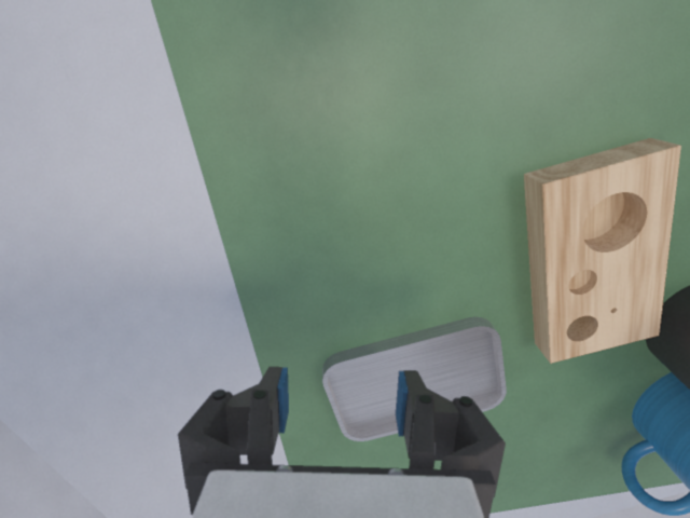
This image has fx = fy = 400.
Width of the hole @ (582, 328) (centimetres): 2.2
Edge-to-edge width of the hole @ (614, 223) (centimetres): 3.9
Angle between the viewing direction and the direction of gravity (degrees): 27
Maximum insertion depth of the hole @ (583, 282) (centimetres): 0.7
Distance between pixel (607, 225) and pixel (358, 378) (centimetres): 20.1
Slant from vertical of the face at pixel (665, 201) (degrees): 90
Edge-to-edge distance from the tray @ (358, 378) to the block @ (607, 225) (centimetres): 2.9
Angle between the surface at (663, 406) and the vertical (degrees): 0
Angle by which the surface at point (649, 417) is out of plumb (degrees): 0
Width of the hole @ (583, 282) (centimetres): 1.9
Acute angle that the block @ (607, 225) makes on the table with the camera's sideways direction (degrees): 75
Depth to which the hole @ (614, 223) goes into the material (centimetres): 2.0
